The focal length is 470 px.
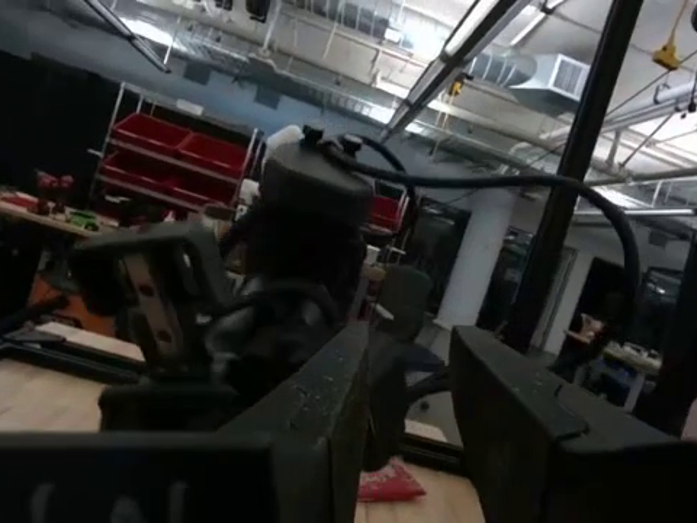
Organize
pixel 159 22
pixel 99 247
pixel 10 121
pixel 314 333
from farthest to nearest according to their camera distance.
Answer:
pixel 159 22
pixel 10 121
pixel 314 333
pixel 99 247

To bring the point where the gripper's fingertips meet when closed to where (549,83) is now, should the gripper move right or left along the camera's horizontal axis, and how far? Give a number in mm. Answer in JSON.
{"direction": "right", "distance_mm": 1479}

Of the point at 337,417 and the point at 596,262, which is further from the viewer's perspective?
the point at 596,262

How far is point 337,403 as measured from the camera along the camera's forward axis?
0.067 meters

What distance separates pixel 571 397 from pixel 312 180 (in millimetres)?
193

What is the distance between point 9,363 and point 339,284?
644mm

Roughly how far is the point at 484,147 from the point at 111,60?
399.7cm

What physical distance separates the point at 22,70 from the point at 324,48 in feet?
8.158

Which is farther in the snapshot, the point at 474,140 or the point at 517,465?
the point at 474,140

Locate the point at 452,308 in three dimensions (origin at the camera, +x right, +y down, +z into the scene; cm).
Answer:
(119.7, 54.3, 534.4)

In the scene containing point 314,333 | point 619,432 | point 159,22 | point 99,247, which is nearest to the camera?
point 619,432

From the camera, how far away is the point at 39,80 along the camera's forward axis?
3.771 metres

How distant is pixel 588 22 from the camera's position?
3.179m

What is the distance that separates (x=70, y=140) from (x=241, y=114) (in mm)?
1831

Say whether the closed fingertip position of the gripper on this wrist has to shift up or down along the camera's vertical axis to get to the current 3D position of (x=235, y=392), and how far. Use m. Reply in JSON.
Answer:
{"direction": "down", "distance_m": 0.036}

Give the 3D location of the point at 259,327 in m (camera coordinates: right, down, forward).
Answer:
(-0.044, 0.033, 0.235)

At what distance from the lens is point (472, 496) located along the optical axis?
70.7cm

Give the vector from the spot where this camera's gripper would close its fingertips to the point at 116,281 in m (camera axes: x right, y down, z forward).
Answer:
(-0.108, -0.012, 0.083)

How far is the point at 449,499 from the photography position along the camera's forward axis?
0.681 m

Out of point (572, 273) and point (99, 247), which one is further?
point (572, 273)

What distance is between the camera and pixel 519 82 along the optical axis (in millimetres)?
3538

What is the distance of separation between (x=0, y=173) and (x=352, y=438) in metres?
4.388

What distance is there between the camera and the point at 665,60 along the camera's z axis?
1.744m

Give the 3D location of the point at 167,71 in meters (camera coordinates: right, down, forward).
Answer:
(-1.886, -1.983, 5.010)

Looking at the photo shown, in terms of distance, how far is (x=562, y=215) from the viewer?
2.338 feet

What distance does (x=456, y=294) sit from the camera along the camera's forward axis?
534.8 cm

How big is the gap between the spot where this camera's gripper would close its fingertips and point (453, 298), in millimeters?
5390
